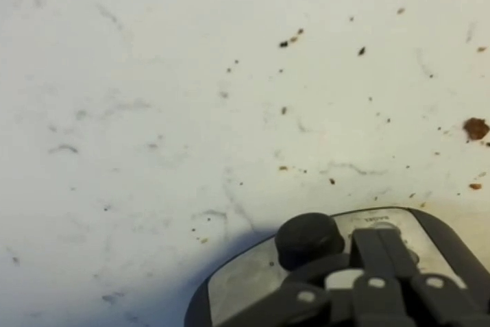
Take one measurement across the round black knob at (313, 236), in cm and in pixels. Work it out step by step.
True size: about 2.7 cm
Edges: (277, 250), (337, 227)
Apparent size = sqrt((337 - 277)^2 + (250 - 227)^2) = 64 px
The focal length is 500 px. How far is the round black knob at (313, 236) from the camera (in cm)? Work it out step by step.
Distance from the camera = focal length * true size / apparent size = 500 * 2.7 / 64 = 21.1 cm
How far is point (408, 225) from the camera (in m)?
0.23
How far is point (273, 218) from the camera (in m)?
0.25
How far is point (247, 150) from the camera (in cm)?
22.8
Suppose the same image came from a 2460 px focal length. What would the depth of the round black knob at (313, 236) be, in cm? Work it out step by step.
Distance from the camera = focal length * true size / apparent size = 2460 * 2.7 / 64 = 103.8 cm
